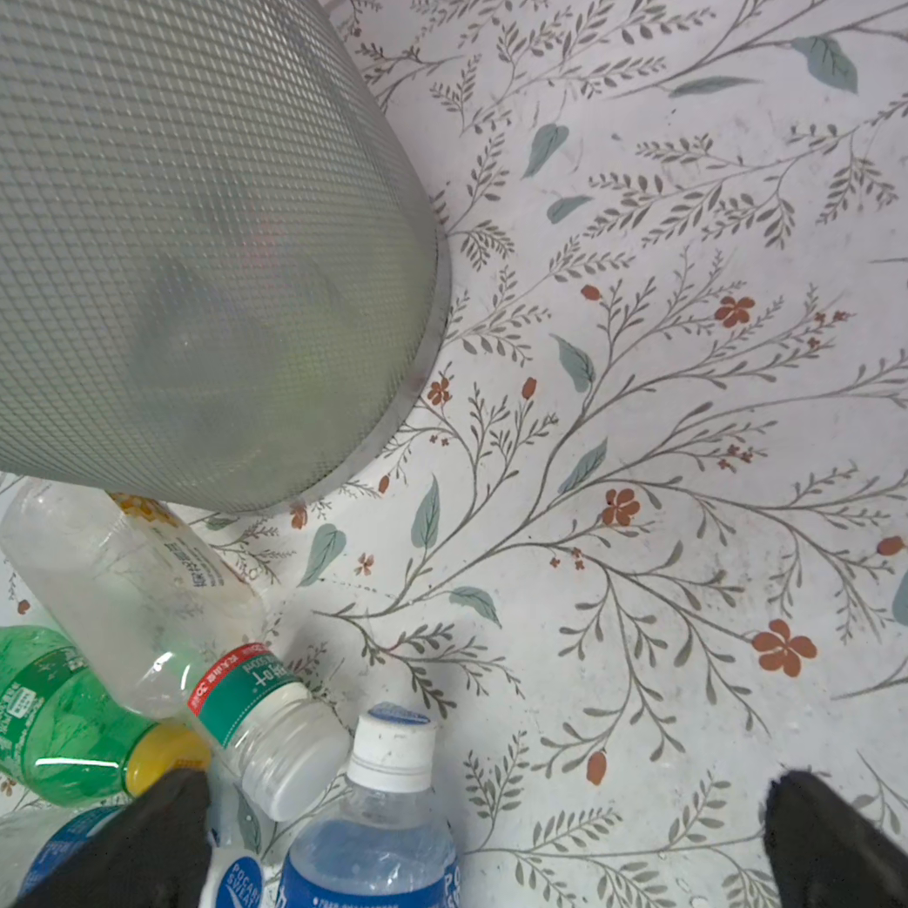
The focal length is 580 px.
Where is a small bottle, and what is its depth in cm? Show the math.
Position in the image: (367, 893)
Edge pixels: (290, 850), (457, 871)
Size in the image = sqrt((457 - 290)^2 + (871 - 850)^2) = 168 px
True size: about 5.8 cm
Distance from the camera = focal length * true size / size in the image = 580 * 5.8 / 168 = 20.0 cm
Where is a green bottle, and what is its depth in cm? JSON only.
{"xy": [19, 705], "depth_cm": 26.6}
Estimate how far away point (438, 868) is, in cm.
20.4
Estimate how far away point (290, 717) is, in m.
0.236
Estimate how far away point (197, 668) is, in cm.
24.7
